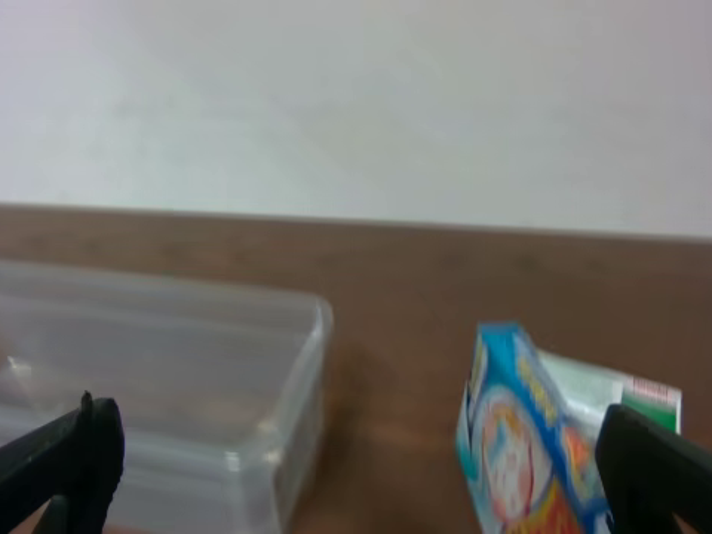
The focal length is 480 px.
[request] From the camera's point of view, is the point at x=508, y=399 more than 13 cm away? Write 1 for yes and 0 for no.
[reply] 1
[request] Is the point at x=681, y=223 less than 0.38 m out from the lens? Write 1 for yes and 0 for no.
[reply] 0
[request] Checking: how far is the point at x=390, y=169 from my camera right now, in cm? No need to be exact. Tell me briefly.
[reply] The depth of the point at x=390, y=169 is 59 cm.
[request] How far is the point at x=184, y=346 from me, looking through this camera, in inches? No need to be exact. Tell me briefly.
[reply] Looking through the camera, the point at x=184, y=346 is about 14 in away.
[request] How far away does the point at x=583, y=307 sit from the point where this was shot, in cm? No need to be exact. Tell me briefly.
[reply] Measured from the camera, the point at x=583, y=307 is 46 cm away.
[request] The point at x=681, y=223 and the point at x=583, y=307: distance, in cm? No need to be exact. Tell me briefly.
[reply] The point at x=681, y=223 and the point at x=583, y=307 are 22 cm apart.
